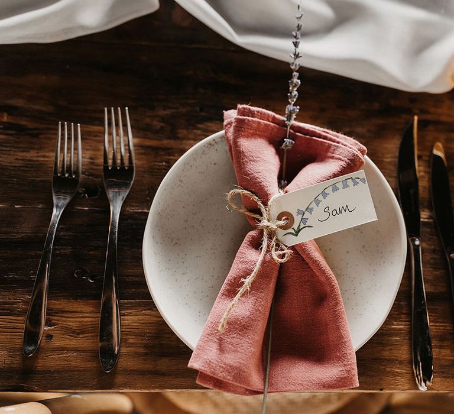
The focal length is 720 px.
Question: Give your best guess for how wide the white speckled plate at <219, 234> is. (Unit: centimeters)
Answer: 20.9cm.

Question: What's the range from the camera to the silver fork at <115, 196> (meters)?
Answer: 0.598m.

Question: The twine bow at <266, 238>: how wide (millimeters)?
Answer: 57mm.

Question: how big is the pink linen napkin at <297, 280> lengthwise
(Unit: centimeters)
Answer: 20.5cm.

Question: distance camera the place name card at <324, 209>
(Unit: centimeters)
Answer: 52.8cm.

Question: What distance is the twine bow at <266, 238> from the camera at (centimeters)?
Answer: 53.2cm.

